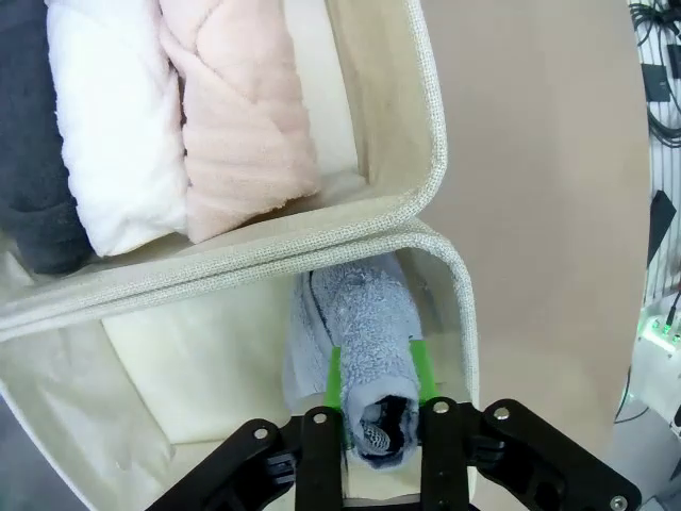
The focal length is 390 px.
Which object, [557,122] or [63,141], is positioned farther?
[557,122]

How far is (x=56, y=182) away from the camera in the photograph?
192 millimetres

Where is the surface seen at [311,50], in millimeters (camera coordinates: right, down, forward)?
(-20, -148, 244)

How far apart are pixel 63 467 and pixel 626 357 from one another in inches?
23.34

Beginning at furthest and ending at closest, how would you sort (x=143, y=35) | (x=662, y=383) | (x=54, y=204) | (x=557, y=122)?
(x=662, y=383) > (x=557, y=122) > (x=54, y=204) > (x=143, y=35)

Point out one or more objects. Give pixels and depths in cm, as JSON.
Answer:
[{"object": "pink roll", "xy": [245, 117], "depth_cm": 18.5}, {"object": "blue towel", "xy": [358, 330], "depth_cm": 14.0}]

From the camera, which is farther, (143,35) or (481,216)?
(481,216)

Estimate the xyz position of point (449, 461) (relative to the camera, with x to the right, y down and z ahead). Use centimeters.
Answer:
(2.6, 4.8, 8.1)

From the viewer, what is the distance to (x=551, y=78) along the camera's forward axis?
270mm

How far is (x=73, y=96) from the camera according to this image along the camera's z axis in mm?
165

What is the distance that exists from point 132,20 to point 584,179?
0.376 metres

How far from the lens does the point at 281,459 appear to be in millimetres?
96

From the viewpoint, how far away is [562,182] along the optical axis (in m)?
0.301

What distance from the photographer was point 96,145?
0.580 feet

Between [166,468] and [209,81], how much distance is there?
0.334 m

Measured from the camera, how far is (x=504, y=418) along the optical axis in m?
0.095

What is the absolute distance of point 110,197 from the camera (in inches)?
7.39

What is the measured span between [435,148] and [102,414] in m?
0.310
